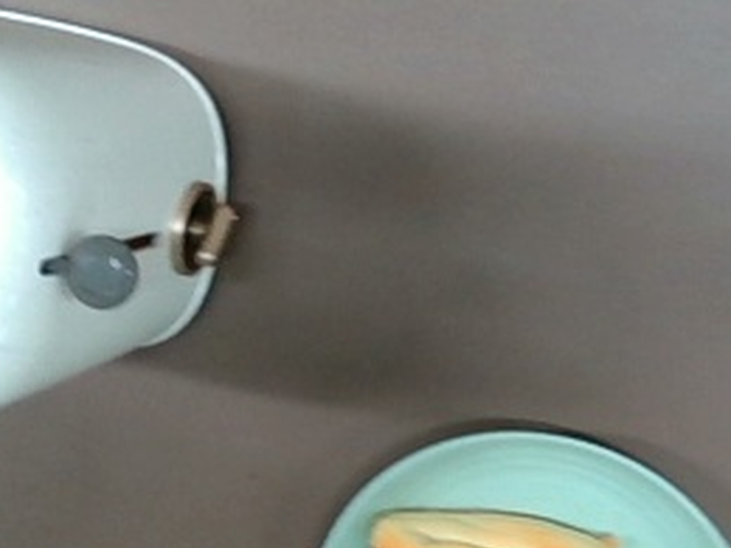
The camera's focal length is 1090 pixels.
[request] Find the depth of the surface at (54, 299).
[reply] The surface at (54, 299) sits about 363mm away.
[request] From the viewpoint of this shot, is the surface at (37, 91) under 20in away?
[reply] yes
